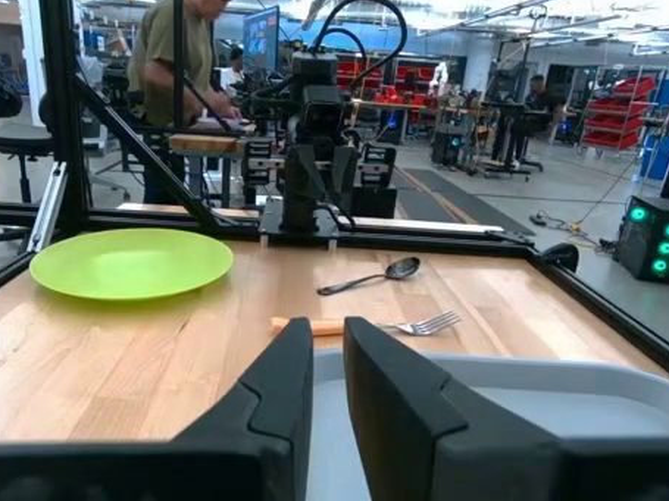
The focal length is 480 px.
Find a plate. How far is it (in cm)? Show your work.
Position in the image: (128, 265)
Edge pixels: (31, 265), (231, 265)
Apparent size = 231 - 31 = 200 px
True size: about 24.1 cm
Depth = focal length * true size / apparent size = 480 * 24.1 / 200 = 57.8 cm
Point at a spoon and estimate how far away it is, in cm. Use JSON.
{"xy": [405, 266], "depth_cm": 68.5}
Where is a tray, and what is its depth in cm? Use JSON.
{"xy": [599, 400], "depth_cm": 40.6}
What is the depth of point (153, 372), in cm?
41.6
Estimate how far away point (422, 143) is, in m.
5.465
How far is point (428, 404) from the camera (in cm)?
6.6
